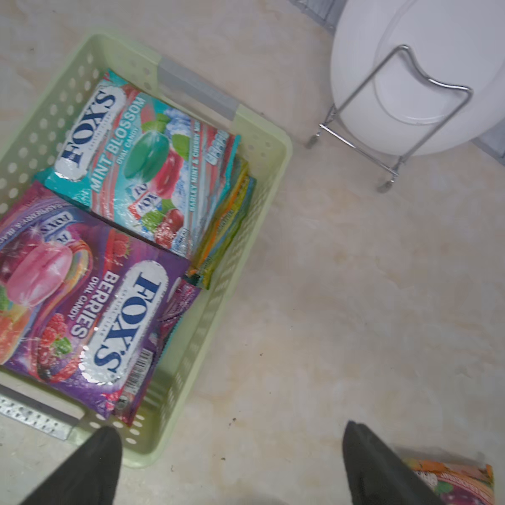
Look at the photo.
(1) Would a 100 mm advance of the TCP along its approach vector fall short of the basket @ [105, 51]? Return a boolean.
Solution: true
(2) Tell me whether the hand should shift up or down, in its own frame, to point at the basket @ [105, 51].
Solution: up
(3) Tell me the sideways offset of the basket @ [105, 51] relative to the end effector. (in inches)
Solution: left: 5.0
